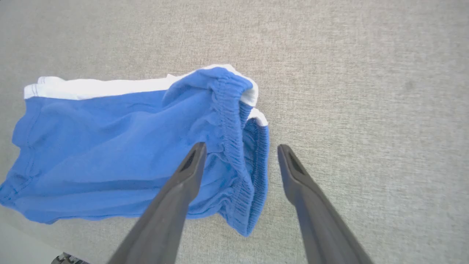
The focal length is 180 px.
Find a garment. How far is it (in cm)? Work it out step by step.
Position in the image: (106, 134)
Endpoints: (131, 216), (140, 80)
Apparent size = √((140 - 131)² + (216 - 80)²) = 136 px
Actual size ≈ 13.7 cm
Distance = focal length · actual size / apparent size = 180 · 13.7 / 136 = 18.1 cm
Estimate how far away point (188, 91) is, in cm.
14.3
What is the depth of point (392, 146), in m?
0.13
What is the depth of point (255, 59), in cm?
16.8
